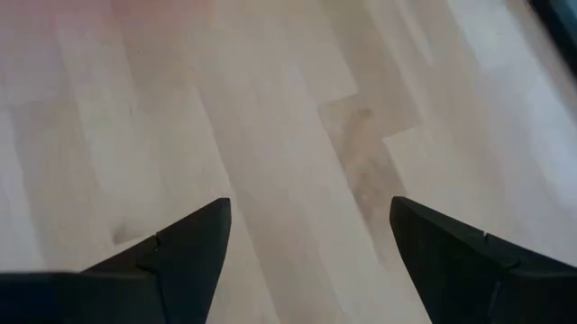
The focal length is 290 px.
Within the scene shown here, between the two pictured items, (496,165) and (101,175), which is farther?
(496,165)

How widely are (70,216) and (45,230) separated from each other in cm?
1.8

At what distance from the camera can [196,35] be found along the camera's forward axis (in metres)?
0.26

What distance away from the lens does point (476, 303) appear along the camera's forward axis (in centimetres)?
6.6

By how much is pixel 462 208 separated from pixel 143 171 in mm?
275

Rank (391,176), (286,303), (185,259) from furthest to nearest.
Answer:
(391,176), (286,303), (185,259)

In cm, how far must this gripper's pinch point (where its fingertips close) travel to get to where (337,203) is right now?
14.1

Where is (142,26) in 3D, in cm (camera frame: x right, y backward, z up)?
(-12.7, -25.6, 11.9)

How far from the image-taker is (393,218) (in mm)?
104

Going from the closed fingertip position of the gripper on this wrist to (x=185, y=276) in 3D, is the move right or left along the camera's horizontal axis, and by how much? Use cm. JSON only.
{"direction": "left", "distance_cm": 3.5}

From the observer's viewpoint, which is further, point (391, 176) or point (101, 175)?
point (391, 176)

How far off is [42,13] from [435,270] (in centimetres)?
33.5

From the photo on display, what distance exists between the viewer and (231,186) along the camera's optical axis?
0.24 meters

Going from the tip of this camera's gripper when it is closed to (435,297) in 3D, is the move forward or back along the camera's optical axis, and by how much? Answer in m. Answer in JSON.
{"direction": "back", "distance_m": 0.028}

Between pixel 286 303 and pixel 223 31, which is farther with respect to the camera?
pixel 223 31

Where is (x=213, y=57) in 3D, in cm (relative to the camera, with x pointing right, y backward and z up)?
(-6.6, -26.0, 9.3)

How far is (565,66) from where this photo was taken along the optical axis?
0.32m

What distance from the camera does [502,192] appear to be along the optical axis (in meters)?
0.27

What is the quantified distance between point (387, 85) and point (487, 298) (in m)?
0.25

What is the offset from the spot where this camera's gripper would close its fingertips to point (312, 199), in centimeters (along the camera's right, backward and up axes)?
(1.0, -13.4, -1.3)

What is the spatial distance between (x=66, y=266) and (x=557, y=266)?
26.3 centimetres

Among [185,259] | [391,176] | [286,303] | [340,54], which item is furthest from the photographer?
[340,54]

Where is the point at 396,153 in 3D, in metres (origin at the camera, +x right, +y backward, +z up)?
(0.099, -0.265, 0.007)

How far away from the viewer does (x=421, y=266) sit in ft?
0.29

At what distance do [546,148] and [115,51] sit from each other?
16.40 inches

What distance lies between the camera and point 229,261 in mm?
223

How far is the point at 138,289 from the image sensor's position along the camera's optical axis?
0.170 feet
